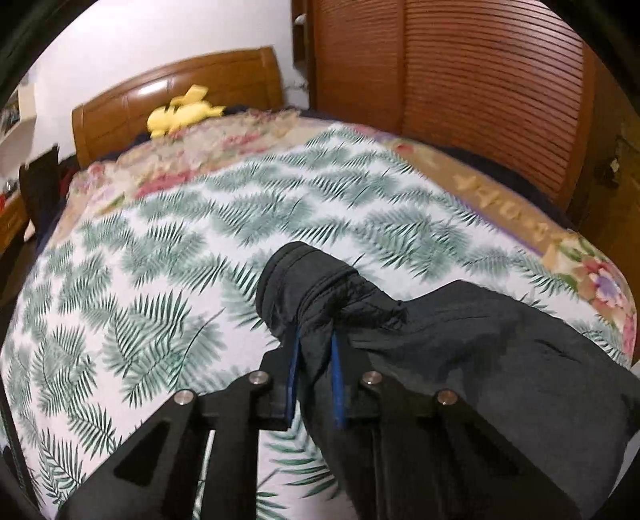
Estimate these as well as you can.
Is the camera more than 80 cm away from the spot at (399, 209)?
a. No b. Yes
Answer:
a
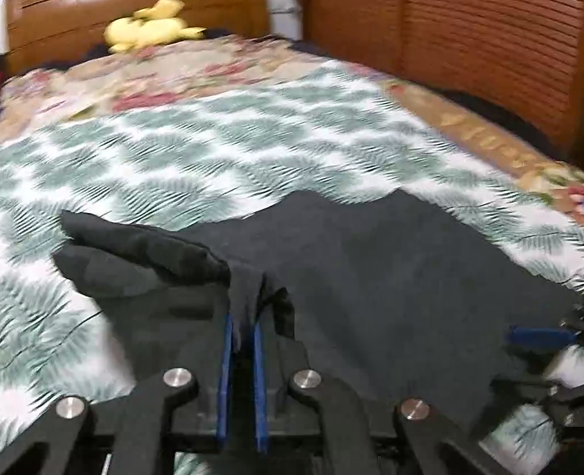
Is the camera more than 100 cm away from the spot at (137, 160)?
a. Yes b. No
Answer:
b
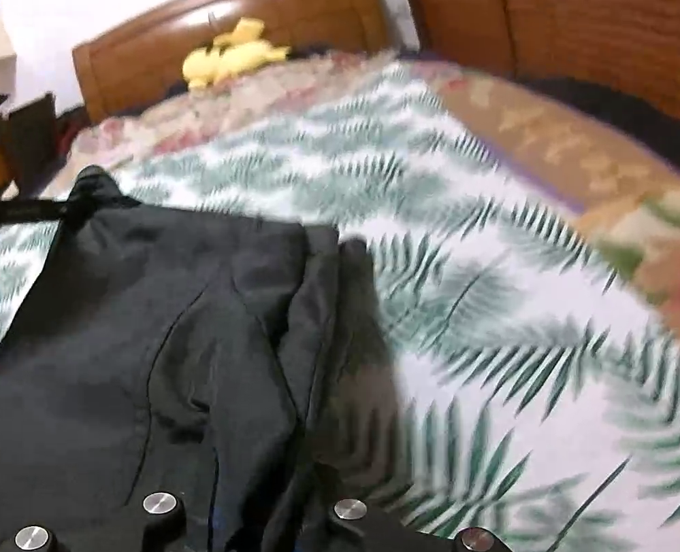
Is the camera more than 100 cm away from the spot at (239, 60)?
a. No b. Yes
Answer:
b
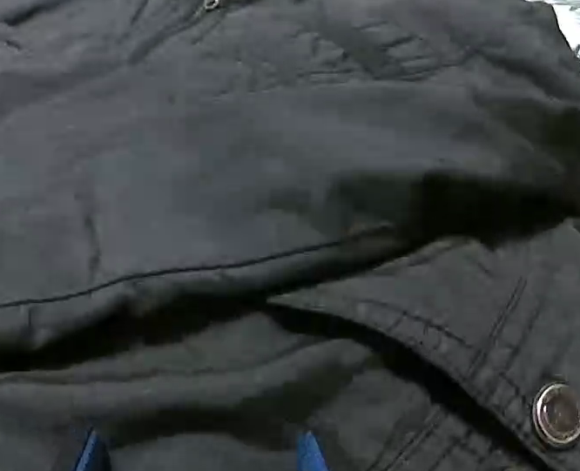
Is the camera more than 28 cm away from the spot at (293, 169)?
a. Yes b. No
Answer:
b
